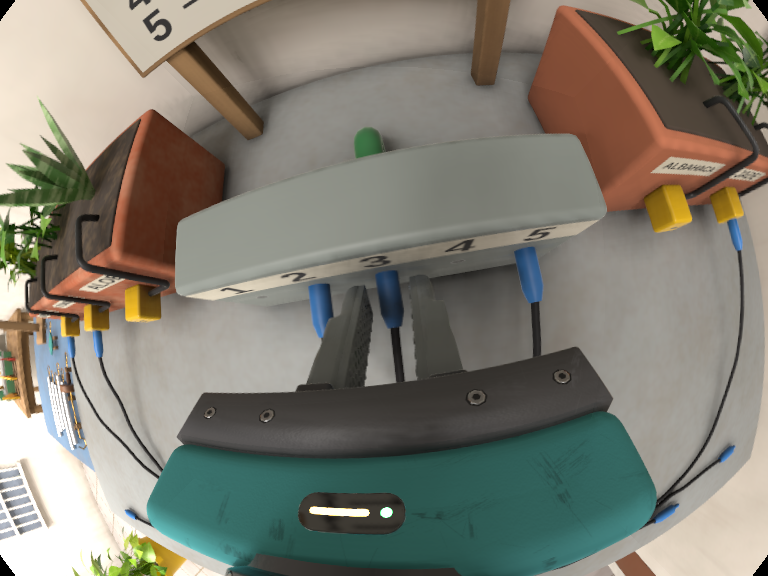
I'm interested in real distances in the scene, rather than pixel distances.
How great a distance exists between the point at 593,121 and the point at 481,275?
140mm

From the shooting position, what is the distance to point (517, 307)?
0.189 metres

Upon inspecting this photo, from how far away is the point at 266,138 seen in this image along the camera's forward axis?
0.243 m

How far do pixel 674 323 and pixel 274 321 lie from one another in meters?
0.363

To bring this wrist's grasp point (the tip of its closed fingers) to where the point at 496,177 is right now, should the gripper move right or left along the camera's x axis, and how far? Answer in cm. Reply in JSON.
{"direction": "right", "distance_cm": 4.2}

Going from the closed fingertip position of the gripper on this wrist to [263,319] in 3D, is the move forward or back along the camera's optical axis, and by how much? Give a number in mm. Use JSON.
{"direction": "forward", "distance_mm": 66}

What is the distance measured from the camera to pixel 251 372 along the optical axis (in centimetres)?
21.5

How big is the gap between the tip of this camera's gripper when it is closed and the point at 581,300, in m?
0.152

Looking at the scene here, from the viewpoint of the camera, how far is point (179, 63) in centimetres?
12.5

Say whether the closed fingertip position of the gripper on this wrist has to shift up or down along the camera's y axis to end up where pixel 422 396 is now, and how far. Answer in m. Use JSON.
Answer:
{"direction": "down", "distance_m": 0.020}

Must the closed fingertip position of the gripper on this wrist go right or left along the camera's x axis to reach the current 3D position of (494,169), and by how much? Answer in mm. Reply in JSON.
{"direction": "right", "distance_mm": 42}

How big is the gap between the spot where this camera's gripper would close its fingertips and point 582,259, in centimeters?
15.9

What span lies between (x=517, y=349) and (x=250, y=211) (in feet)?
0.625

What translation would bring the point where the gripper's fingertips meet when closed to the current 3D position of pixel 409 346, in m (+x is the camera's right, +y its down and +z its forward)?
(0.015, 0.037, 0.046)

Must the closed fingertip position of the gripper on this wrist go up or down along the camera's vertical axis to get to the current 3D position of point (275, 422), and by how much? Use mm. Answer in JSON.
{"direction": "down", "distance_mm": 28}

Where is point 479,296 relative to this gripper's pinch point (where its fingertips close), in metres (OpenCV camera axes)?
(0.065, 0.002, 0.042)

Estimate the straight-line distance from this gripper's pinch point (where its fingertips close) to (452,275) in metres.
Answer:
0.067

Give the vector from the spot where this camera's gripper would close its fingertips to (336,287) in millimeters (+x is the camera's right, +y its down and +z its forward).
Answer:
(-34, -5, 24)

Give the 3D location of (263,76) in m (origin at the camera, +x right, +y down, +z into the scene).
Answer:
(-0.130, -0.228, 0.225)

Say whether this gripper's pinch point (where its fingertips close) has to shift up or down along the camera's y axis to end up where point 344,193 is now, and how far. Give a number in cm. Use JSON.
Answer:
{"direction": "up", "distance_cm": 4.4}
